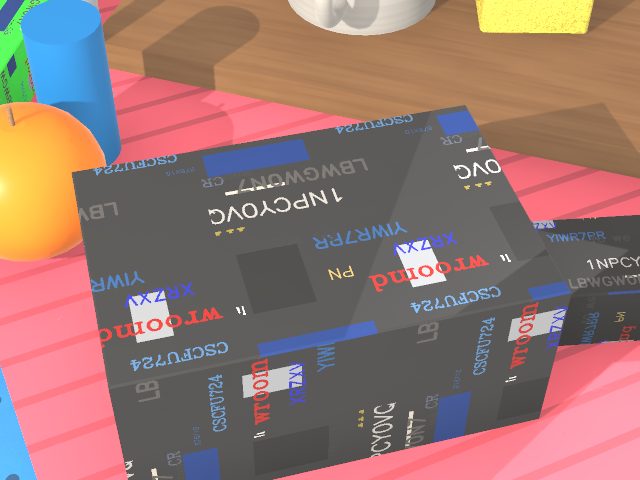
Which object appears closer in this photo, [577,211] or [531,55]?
[577,211]

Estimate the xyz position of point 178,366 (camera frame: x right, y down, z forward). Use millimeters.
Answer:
(-50, 45, 398)

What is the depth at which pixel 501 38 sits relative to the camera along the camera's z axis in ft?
2.13

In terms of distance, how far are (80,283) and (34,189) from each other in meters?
0.06

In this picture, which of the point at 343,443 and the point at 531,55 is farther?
the point at 531,55

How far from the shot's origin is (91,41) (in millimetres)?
540

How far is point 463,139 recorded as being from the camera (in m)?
0.48

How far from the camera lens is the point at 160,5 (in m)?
0.67

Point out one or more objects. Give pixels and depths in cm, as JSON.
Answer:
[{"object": "box", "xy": [316, 298], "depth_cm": 42.1}]

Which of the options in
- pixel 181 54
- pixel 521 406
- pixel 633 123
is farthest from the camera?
pixel 181 54

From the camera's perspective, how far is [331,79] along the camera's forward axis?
62.0cm

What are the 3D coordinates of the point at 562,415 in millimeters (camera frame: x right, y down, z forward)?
(106, 77, 487)

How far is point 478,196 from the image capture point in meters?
0.46

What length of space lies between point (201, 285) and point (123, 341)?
38mm

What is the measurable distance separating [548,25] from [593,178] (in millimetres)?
106

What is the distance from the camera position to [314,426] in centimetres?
44.3

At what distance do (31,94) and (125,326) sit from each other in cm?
26.5

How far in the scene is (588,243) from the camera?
510 millimetres
